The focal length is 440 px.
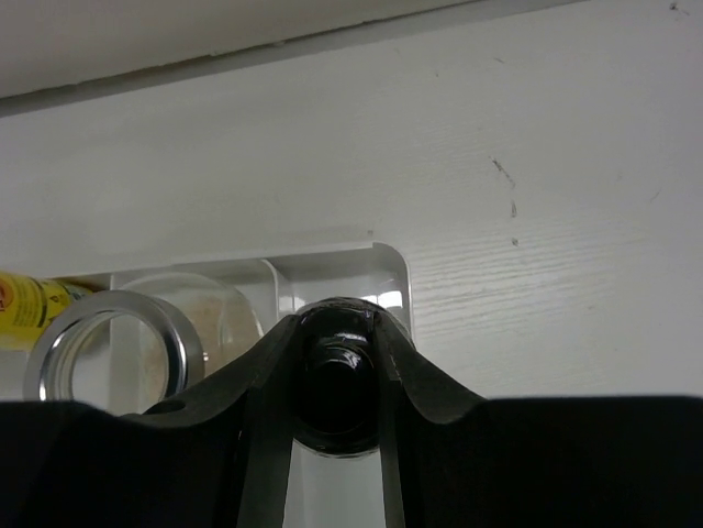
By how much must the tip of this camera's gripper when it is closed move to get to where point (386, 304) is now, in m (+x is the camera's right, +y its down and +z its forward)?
(0.025, 0.004, 0.122)

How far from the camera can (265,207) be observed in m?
0.299

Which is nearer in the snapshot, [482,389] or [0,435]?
[0,435]

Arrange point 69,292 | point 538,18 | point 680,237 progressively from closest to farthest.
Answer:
point 69,292 < point 680,237 < point 538,18

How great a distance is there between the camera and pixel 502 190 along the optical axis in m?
0.287

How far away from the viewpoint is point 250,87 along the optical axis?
32.5 cm

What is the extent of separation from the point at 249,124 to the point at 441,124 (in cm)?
13.8

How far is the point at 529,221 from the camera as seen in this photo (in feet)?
0.918

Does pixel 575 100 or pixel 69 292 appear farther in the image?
pixel 575 100

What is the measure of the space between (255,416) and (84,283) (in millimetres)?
245

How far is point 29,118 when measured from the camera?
13.30 inches

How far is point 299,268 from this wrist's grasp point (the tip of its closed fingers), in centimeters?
11.9

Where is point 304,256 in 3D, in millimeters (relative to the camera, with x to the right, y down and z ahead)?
(-28, -6, 247)

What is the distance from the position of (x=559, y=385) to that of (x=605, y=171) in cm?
14.4

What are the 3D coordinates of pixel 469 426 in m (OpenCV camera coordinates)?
(0.009, 0.013, 0.035)

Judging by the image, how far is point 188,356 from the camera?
16.9 cm

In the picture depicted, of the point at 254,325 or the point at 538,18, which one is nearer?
the point at 254,325

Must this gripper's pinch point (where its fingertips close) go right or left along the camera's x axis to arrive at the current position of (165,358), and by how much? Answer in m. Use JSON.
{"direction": "left", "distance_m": 0.069}

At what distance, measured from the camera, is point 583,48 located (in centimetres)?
30.8

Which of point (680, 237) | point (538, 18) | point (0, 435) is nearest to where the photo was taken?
point (0, 435)

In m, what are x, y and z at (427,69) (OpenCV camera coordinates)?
(0.054, -0.144, 0.315)

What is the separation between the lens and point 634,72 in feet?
0.985

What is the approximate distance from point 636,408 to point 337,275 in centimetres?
24.4

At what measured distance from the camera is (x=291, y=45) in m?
0.335

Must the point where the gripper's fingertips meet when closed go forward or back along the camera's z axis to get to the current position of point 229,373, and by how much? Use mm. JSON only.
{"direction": "back", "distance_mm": 56}

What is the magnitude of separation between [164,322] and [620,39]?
352 millimetres

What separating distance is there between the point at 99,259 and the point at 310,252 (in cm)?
16.4
